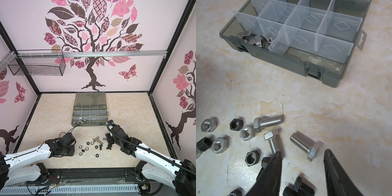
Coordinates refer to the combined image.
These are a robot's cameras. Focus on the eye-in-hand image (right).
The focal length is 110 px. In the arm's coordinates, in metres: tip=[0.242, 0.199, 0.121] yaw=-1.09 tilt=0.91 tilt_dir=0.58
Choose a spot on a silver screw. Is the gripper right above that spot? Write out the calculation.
Silver screw: at (301, 142)
Spot straight below the gripper: (308, 152)
Offset right in the image ≈ -0.013 m
Offset up in the image ≈ 0.015 m
Image right, in the arm's axes = (cos(yaw), sin(yaw)) = (cos(-1.09), sin(-1.09)) = (0.462, -0.887)
Image up, in the arm's axes = (-sin(yaw), cos(yaw)) = (0.887, 0.462)
Move = offset right × image right + offset up × image up = -0.013 × (0.462, -0.887) + 0.015 × (0.887, 0.462) = (0.007, 0.018) m
Goal = tip + move = (0.242, 0.199) + (0.007, 0.018) = (0.249, 0.217) m
Distance to move = √(0.007² + 0.018²) = 0.019 m
Lined up (within 0.02 m)? 0.019 < 0.02, so yes
